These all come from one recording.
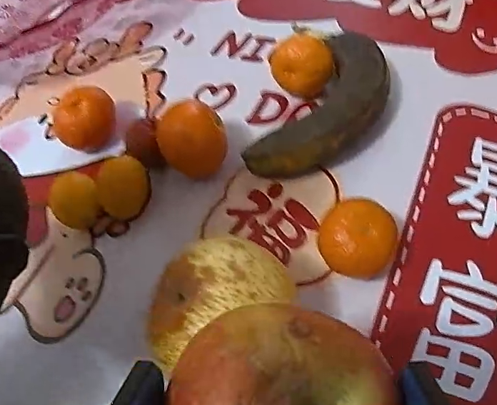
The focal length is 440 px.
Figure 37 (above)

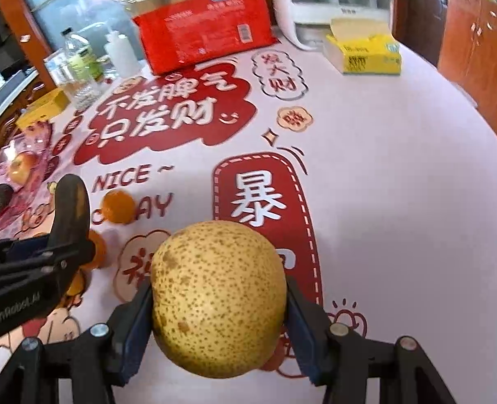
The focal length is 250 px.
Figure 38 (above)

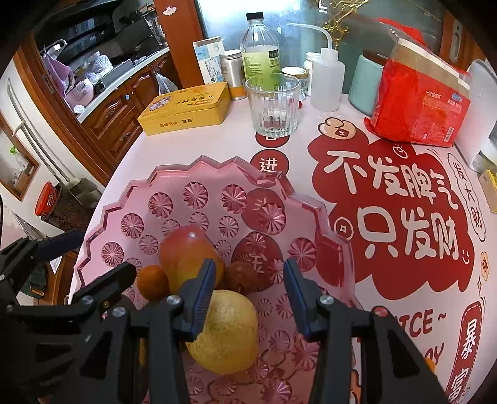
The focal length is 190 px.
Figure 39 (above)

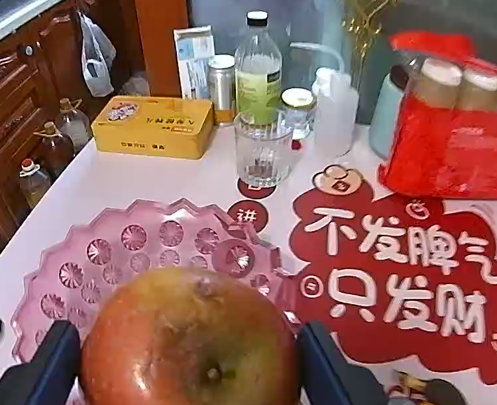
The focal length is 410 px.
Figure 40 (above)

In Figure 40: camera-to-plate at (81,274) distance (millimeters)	416
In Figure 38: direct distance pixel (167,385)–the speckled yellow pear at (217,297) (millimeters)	155
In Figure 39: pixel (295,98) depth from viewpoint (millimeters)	234
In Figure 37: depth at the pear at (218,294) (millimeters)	162
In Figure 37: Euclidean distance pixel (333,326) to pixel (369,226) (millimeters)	104
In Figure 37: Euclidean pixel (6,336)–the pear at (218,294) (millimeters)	167
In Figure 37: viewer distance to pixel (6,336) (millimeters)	235
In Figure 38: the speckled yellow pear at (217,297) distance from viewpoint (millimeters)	82
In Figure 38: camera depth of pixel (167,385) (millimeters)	162
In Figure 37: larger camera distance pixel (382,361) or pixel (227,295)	pixel (227,295)
